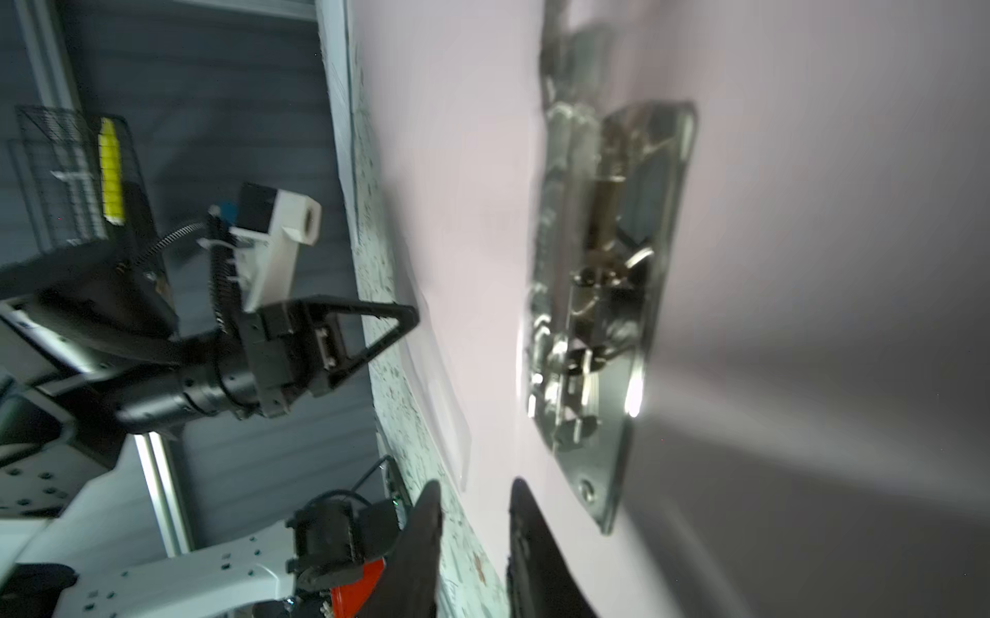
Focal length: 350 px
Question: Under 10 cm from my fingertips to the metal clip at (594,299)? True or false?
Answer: True.

